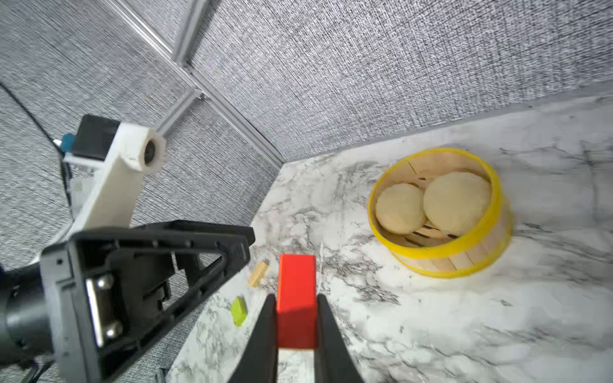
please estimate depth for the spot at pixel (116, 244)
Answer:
10.6cm
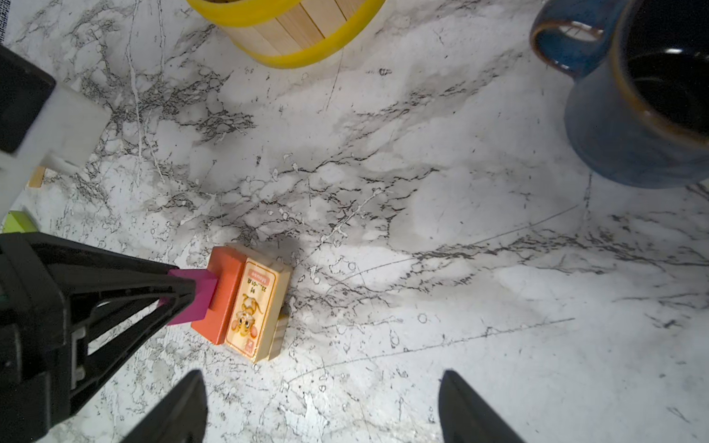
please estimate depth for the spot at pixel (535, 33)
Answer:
13.2cm
